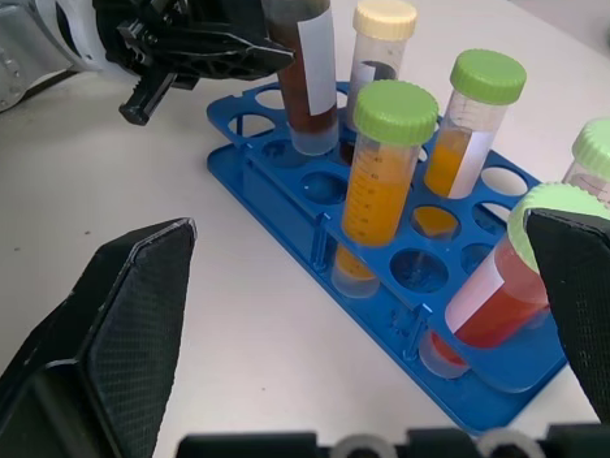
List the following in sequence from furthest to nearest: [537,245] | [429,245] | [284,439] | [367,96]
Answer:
1. [429,245]
2. [367,96]
3. [537,245]
4. [284,439]

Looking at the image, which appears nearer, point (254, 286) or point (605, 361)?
point (605, 361)

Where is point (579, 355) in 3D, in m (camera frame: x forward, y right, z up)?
(0.084, 0.046, -0.021)

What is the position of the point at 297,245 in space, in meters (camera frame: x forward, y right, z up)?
(0.292, -0.004, -0.009)

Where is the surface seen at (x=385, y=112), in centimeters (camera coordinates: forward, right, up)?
(20.3, 3.2, 4.6)

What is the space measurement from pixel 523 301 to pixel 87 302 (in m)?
0.153

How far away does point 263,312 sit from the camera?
0.273 metres

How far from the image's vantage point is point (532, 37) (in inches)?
21.62

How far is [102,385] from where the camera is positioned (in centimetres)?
6.5

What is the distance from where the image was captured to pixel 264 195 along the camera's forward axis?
0.298 meters

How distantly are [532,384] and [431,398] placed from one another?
0.056 m

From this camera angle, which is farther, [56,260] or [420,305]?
[56,260]

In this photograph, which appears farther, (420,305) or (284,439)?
(420,305)

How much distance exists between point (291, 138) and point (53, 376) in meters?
0.250

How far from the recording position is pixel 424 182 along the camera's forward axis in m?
0.289

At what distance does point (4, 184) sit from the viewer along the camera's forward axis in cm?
31.8

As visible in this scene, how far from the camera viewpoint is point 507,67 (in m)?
0.241

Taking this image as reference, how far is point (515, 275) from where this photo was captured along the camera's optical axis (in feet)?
0.565

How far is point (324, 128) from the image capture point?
284 millimetres

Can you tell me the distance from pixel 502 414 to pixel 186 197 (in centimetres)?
21.8

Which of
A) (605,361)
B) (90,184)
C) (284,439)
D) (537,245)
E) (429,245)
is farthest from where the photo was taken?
(90,184)

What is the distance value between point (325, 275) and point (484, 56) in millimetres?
139

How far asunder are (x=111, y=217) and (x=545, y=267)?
0.873ft
